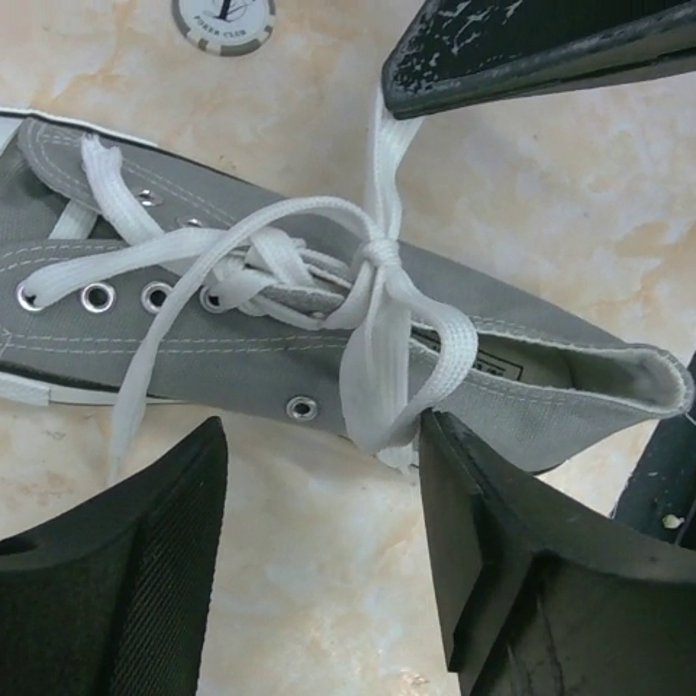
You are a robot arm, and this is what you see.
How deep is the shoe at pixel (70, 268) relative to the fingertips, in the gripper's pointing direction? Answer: Around 4 cm
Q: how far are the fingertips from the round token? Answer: Around 17 cm
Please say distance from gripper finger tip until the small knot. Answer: Around 4 cm
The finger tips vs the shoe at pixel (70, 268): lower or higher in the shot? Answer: Lower
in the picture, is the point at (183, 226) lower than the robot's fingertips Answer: No
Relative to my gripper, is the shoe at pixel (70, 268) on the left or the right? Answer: Left
